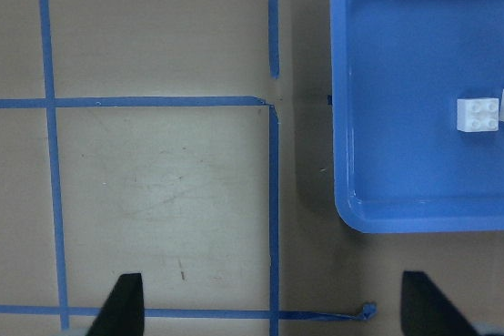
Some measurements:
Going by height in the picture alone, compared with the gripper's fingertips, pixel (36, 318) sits lower.
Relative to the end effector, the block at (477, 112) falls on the right.
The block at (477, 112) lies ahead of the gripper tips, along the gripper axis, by 257 millimeters.
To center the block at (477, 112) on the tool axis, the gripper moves 219 millimeters right and 43 millimeters up.
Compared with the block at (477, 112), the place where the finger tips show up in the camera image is lower.
